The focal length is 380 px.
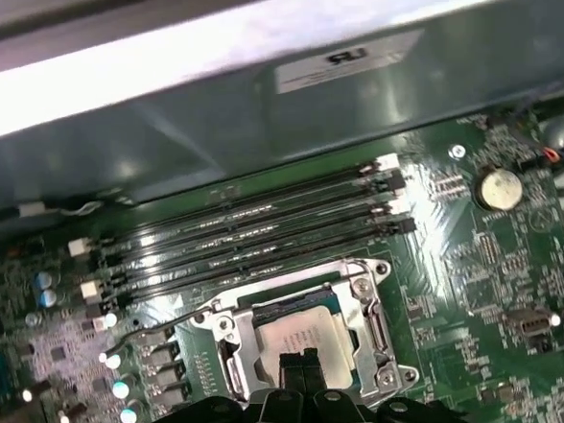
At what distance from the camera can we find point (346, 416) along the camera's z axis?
97 millimetres

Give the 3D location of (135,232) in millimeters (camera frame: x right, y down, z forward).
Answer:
(-73, 11, 188)

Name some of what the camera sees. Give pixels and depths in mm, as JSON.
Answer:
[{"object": "cpu cover", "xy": [371, 321], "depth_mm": 184}]

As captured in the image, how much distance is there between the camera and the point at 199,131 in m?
0.107

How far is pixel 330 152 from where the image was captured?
0.188m

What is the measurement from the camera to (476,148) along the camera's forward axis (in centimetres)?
19.2

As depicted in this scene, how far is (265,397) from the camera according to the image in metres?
0.107

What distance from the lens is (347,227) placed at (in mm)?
188

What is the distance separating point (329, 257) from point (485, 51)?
11.3cm

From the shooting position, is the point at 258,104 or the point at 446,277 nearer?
the point at 258,104

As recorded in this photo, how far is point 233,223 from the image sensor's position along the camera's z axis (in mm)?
188

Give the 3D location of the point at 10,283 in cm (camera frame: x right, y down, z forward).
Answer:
(-13.8, 3.7, 18.9)

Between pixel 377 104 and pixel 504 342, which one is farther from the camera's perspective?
pixel 504 342

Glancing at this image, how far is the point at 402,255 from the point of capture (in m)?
0.191

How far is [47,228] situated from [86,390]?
0.278 ft

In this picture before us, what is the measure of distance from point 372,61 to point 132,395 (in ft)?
0.619

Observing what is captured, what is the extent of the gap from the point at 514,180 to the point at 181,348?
0.604 feet

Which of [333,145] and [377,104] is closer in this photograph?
[377,104]
